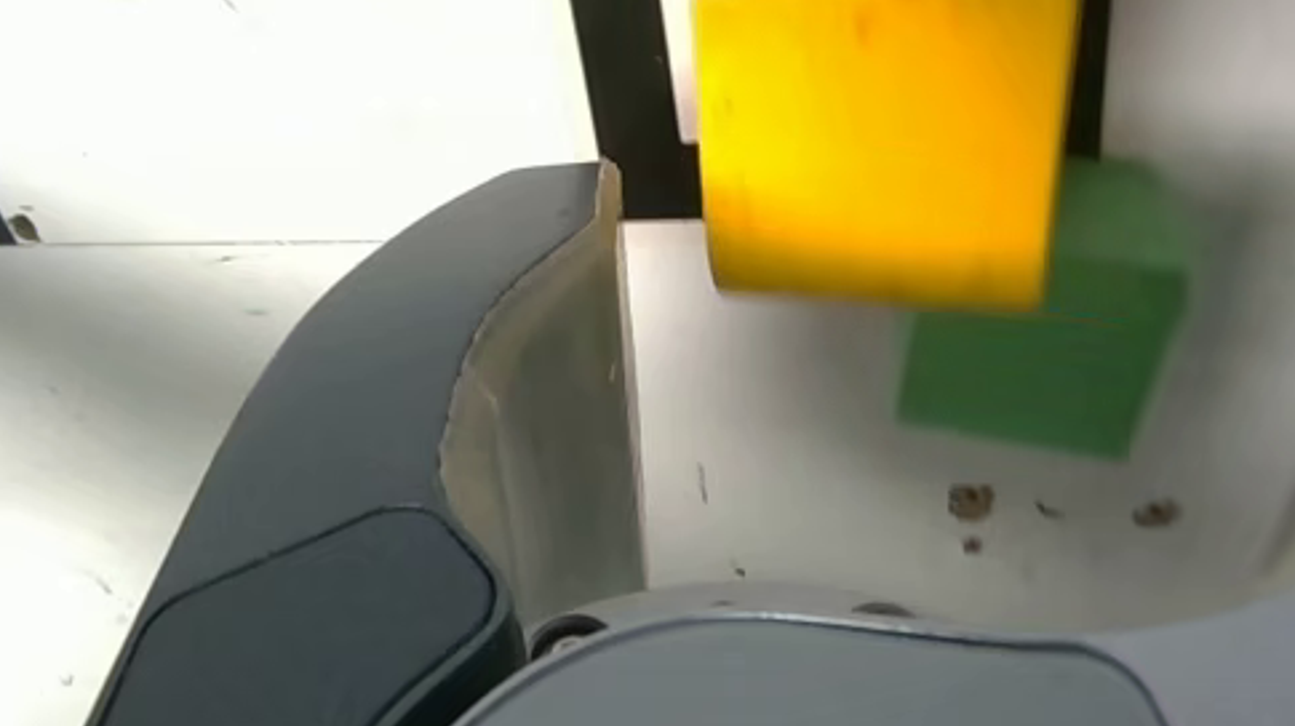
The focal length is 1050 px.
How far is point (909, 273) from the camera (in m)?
0.131
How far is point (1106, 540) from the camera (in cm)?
24.1
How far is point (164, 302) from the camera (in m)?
0.278
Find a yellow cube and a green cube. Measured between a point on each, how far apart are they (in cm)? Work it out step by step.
Yellow cube: at (879, 36), depth: about 11.8 cm
Green cube: at (1058, 375), depth: about 22.1 cm
Gap across the image: about 8.1 cm
Depth gap = 22.1 - 11.8 = 10.3 cm
Straight-line distance = sqrt(gap across the image^2 + depth gap^2) = sqrt(8.1^2 + 10.3^2) = 13.1 cm
